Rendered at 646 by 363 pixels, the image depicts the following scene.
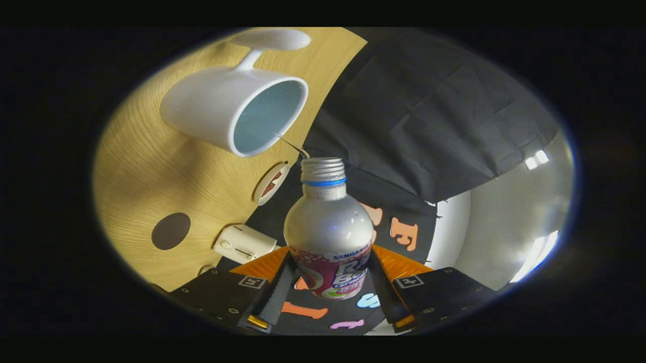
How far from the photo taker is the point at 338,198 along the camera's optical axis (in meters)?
0.104

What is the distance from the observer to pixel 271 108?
0.091m

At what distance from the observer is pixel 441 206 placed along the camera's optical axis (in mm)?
1385

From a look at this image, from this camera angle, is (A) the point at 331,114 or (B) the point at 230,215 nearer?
(B) the point at 230,215

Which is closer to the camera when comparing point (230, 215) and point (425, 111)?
point (230, 215)

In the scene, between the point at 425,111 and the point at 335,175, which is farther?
the point at 425,111

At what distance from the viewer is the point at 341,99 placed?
2.107ft

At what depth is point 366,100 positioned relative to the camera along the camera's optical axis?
2.010 ft

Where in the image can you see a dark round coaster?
(170,230)

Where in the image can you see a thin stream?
(291, 145)

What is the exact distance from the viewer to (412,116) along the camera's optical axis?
611 millimetres

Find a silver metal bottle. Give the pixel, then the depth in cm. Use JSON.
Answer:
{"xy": [328, 227], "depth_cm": 9.4}

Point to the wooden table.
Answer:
(141,166)

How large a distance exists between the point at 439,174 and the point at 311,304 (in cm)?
113.9

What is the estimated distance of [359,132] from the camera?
78.8 centimetres

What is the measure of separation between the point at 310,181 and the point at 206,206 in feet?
0.858

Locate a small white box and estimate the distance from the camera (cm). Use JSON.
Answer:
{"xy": [244, 243], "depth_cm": 42.6}

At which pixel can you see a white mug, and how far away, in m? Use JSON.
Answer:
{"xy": [227, 109], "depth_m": 0.047}

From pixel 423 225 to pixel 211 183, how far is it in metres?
1.331

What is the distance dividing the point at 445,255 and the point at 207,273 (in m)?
1.981

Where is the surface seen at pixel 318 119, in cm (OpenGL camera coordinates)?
(-4.8, 40.3, -78.1)

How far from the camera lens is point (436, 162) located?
79.0 cm

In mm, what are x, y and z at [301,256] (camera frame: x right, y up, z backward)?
(-18, -54, -104)
